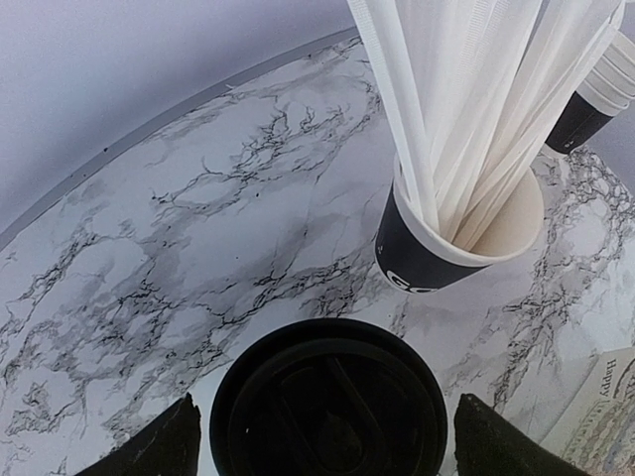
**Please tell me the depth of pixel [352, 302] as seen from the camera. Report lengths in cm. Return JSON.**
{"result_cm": 24.0}

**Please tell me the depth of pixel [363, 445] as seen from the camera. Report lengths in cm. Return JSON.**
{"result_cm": 9.8}

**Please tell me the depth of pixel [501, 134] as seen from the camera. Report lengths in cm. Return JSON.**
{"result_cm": 14.5}

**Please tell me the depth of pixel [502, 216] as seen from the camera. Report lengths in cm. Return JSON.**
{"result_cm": 18.1}

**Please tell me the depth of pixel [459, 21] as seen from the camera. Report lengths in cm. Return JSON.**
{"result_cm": 8.2}

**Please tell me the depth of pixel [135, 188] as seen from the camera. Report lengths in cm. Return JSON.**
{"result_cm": 26.4}

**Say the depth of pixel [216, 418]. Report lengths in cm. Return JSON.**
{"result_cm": 10.3}

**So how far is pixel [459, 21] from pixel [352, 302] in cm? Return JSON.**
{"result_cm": 19.4}

